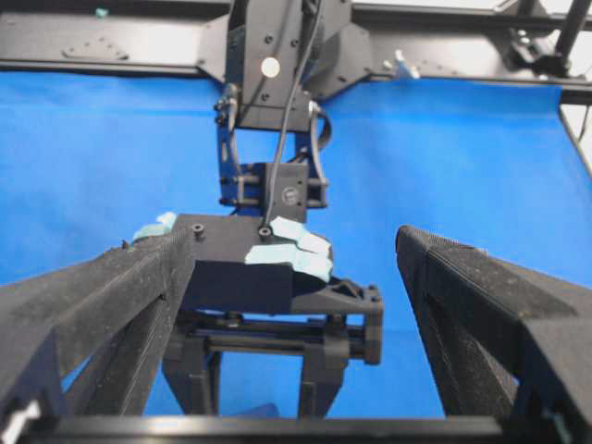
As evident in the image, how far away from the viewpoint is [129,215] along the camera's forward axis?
0.536 metres

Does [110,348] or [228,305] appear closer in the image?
[110,348]

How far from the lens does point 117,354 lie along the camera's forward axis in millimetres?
133

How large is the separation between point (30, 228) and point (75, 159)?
0.303 ft

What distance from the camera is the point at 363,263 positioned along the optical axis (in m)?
0.510

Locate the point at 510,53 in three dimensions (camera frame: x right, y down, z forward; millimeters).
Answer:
(286, -211, 749)

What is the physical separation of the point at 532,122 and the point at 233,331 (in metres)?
0.483

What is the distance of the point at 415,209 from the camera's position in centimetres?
55.4

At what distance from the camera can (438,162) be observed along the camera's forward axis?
0.598 meters

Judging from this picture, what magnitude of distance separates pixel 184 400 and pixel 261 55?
0.194 m

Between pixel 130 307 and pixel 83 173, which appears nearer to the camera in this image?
pixel 130 307

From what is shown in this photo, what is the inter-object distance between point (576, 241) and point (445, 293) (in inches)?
18.53

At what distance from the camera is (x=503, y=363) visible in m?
0.096

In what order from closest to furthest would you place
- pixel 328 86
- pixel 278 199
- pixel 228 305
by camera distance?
pixel 228 305 < pixel 278 199 < pixel 328 86

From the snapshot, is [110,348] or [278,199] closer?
[110,348]

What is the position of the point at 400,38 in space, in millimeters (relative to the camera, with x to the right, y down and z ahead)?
(148, -233, 761)

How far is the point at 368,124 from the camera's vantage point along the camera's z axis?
2.079ft

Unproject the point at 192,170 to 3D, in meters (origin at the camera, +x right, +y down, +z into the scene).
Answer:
(-0.091, -0.046, 0.577)

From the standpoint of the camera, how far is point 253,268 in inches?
10.36

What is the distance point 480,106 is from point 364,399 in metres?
0.375

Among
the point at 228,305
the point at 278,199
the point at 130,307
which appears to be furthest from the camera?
the point at 278,199

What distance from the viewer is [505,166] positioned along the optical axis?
59.8cm

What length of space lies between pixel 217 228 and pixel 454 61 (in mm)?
547
